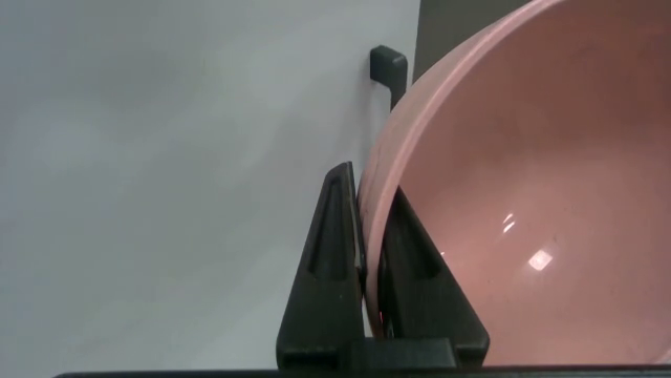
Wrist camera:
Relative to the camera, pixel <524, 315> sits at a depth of 15 cm.
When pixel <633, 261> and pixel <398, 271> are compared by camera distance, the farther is pixel <633, 261>.
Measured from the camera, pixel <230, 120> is 17 cm away.
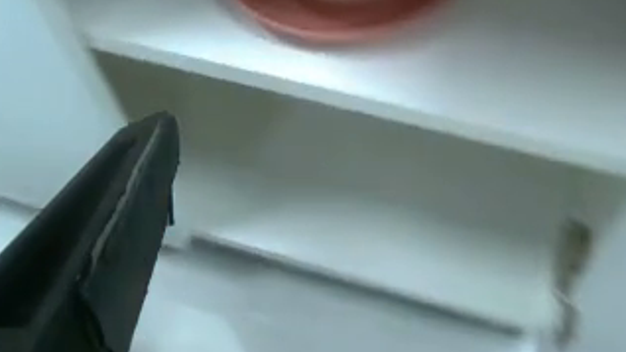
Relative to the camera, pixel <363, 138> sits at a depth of 70 cm.
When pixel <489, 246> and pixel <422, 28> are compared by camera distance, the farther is pixel <489, 246>.
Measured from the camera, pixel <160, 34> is 44 cm away.
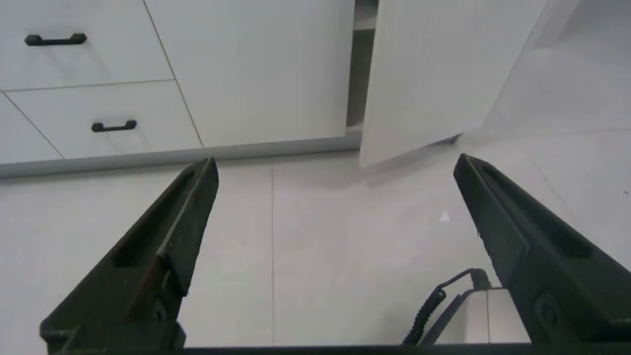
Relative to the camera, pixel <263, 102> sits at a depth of 77 cm.
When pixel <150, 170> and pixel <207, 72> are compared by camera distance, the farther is pixel <150, 170>.
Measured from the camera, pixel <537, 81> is 127 cm away.
